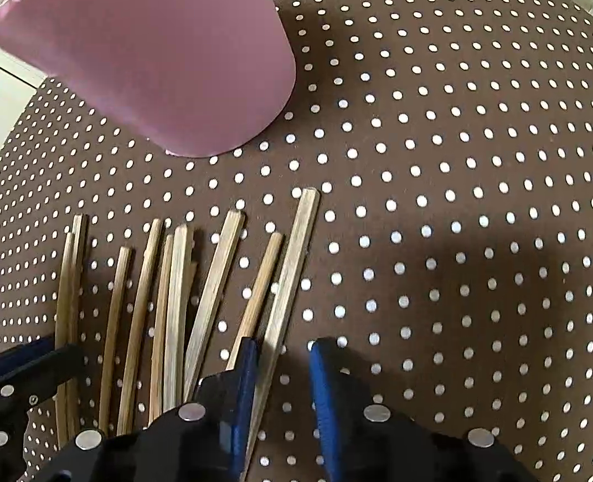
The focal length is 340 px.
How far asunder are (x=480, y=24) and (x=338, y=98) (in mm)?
90

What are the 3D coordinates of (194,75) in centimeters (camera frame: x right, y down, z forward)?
(-3.1, -5.3, 9.5)

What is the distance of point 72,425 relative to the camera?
0.446 feet

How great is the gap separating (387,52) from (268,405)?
6.29 inches

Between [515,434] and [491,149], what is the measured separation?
0.113 meters

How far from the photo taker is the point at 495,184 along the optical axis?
11.6cm

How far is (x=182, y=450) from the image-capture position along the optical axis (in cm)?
6.2

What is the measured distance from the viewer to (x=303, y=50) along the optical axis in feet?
0.472

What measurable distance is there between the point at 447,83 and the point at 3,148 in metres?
0.309

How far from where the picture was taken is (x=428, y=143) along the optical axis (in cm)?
12.4

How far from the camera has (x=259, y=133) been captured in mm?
141

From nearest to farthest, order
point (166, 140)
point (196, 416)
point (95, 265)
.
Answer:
point (196, 416)
point (166, 140)
point (95, 265)

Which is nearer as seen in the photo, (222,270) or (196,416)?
(196,416)

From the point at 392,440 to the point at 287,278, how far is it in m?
0.072

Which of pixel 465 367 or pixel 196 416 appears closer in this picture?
pixel 196 416

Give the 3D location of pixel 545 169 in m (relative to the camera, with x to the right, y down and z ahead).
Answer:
(0.103, -0.031, 0.112)

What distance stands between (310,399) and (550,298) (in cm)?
10.2

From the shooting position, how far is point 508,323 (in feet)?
0.352

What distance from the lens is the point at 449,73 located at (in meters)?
0.127

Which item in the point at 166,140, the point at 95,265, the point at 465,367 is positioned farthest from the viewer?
the point at 95,265

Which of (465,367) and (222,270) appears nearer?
(465,367)

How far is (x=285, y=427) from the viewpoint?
119 mm

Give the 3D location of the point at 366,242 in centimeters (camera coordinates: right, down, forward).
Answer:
(2.6, 0.1, 12.4)
